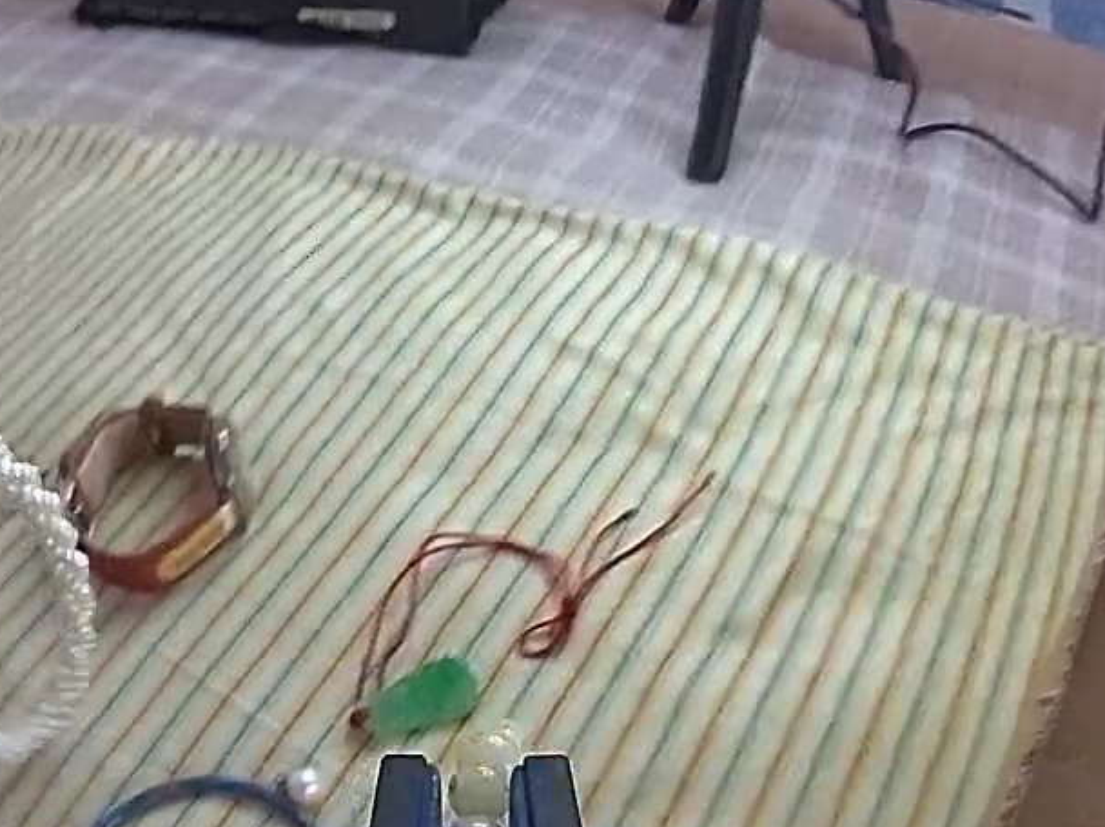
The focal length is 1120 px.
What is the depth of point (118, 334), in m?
0.368
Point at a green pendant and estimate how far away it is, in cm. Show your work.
Position in the image: (429, 699)
Opposite edges: (366, 723), (476, 679)
Size in the image = √((476 − 366)² + (723 − 679)²) = 118 px
Real size ≈ 2.9 cm
Distance from the camera = focal length × real size / size in the image = 1120 × 2.9 / 118 = 27.5 cm
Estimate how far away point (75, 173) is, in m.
0.429
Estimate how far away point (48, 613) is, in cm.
29.7
